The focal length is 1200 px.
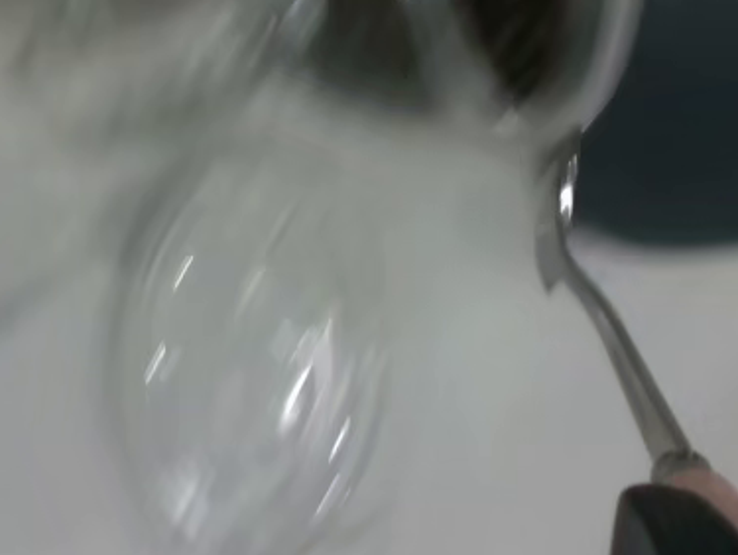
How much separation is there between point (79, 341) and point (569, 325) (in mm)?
227

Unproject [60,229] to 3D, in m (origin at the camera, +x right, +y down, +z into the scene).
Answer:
(-0.057, -0.009, 0.220)

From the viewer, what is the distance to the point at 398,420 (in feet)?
1.062

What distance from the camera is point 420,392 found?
13.13 inches

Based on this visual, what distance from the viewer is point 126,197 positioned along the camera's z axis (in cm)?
23.4

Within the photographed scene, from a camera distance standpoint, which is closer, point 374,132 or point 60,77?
point 60,77

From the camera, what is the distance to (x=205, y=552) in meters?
0.257

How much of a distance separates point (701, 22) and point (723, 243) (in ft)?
0.226

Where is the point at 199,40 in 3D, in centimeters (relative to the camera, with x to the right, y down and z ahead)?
(-3.5, -4.9, 24.9)

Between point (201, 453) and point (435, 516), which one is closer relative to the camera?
point (201, 453)

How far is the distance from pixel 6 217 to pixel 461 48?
0.085m

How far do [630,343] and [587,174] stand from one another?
0.340ft

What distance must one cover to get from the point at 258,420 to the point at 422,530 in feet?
0.277

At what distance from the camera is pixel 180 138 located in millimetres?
247

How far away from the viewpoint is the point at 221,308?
0.259 m

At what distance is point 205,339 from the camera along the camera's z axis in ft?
0.836

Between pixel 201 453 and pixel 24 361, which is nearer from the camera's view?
pixel 24 361

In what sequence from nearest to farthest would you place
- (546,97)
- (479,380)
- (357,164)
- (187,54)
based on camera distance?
1. (546,97)
2. (187,54)
3. (357,164)
4. (479,380)

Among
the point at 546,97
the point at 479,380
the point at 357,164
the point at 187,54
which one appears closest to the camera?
the point at 546,97

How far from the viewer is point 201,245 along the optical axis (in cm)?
25.3

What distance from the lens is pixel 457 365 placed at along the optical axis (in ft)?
1.151

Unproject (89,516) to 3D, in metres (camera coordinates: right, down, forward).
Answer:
(-0.054, 0.046, 0.228)

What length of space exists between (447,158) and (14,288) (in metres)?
0.161
